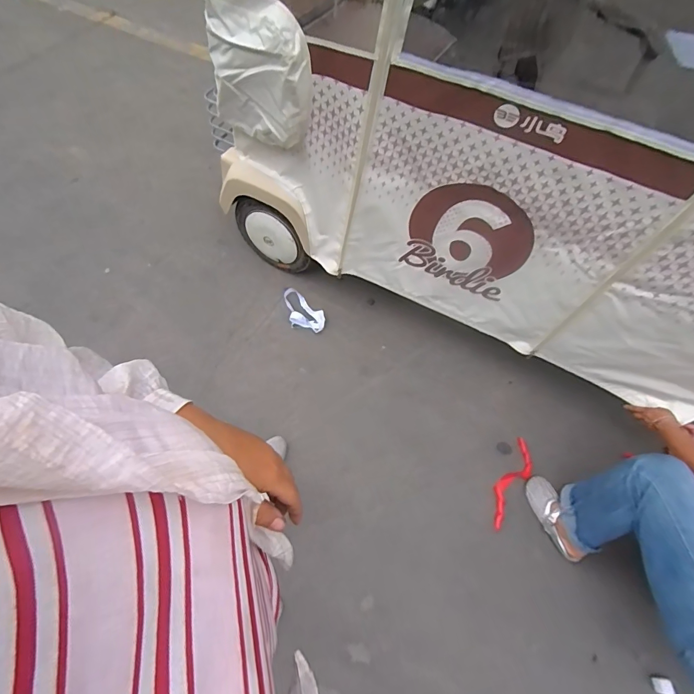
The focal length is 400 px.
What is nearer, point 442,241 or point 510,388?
point 442,241

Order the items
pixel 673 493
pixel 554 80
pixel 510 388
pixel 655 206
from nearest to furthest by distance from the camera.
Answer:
pixel 655 206, pixel 673 493, pixel 554 80, pixel 510 388

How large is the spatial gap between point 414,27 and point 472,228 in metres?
0.978

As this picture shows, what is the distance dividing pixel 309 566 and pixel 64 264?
1706 mm

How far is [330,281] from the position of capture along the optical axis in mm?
1755

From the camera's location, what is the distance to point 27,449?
0.162 m

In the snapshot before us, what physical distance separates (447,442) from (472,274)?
0.614 m

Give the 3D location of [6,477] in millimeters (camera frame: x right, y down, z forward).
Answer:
(-144, 54, 159)

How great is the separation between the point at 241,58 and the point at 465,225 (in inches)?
30.32

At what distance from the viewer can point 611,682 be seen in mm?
1253

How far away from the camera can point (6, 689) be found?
0.489 feet

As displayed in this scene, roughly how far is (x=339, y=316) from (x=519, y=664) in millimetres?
1215

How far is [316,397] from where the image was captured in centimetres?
153.4

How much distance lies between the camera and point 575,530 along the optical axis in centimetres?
131.8

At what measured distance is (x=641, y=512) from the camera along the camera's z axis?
3.647 feet

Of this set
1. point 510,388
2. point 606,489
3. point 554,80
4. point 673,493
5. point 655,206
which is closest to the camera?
point 655,206

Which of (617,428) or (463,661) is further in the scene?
(617,428)

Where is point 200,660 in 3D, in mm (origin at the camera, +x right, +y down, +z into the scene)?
(-79, 164, 221)

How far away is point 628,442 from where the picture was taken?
137.8 cm

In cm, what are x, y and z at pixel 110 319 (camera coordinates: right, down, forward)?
(-102.7, -12.5, 161.9)

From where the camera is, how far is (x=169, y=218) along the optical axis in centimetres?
195.0

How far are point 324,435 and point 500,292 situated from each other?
2.506ft
